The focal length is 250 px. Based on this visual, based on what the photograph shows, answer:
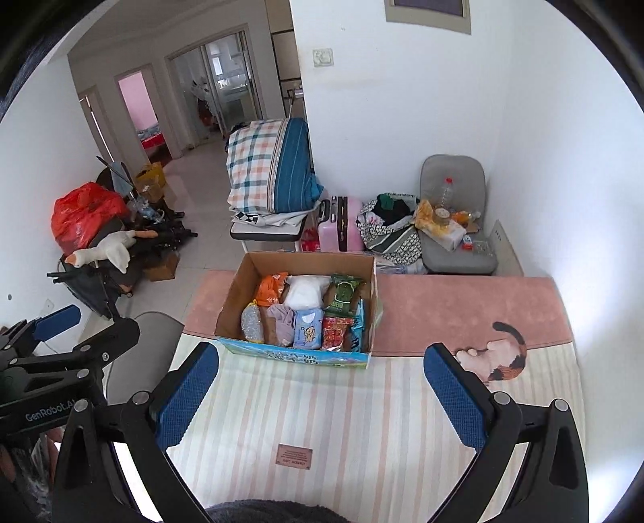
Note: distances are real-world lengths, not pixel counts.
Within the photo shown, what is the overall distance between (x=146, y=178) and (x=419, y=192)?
10.593ft

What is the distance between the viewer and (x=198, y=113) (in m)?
3.764

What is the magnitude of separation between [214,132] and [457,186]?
478.2 cm

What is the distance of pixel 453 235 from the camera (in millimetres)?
1020

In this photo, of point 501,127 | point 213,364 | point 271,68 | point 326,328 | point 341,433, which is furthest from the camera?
point 271,68

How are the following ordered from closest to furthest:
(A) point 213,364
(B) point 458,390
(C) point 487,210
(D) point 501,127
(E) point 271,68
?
1. (B) point 458,390
2. (A) point 213,364
3. (D) point 501,127
4. (C) point 487,210
5. (E) point 271,68

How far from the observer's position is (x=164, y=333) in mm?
584

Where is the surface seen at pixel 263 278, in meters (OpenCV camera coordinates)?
(-0.160, 0.016, 0.700)

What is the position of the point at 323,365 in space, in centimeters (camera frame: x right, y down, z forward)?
(0.9, 20.6, 52.4)

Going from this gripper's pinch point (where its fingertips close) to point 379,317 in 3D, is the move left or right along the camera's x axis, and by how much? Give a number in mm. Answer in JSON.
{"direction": "right", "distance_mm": 127}

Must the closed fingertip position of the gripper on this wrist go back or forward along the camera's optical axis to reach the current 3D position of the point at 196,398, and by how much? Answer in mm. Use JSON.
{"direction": "back", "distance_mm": 48}

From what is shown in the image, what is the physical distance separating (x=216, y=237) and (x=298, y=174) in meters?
1.154

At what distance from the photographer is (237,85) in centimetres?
316.3

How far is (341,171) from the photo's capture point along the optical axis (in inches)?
48.42

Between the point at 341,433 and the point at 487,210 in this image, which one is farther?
the point at 487,210

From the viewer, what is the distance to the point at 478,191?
105.2 centimetres

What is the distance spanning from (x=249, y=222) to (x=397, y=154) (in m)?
0.861

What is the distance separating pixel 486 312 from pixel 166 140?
5.028m

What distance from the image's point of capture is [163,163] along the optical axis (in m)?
3.695

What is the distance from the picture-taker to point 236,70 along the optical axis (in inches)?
115.85

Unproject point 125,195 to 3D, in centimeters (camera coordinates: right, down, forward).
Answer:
(-181.2, -71.9, 171.7)

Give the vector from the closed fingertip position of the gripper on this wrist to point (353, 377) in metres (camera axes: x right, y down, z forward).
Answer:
(0.074, 0.193, 0.377)

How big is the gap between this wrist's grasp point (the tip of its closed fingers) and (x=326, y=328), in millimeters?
425

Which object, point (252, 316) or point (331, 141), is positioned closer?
point (252, 316)

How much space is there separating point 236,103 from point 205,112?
881mm

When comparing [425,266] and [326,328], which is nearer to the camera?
[326,328]

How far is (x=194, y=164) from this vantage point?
328.3 centimetres
